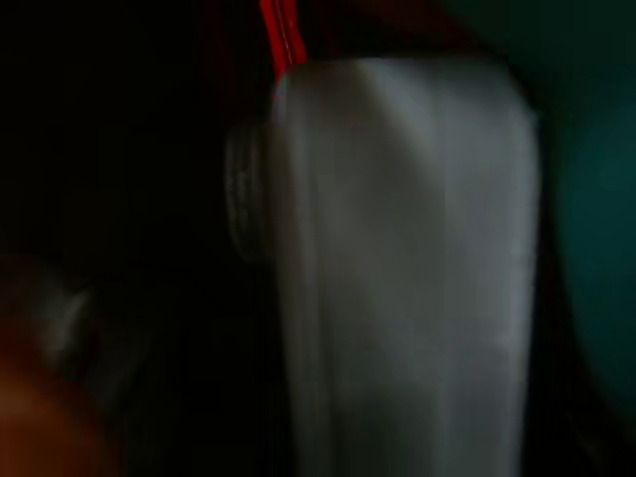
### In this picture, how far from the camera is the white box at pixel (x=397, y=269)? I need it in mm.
62

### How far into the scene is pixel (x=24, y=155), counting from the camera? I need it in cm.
8.0

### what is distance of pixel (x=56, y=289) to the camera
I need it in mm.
75

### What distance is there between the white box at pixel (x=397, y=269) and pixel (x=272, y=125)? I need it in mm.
29

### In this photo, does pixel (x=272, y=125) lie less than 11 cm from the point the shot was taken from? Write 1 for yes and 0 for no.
1

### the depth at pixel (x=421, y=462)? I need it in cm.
6.1

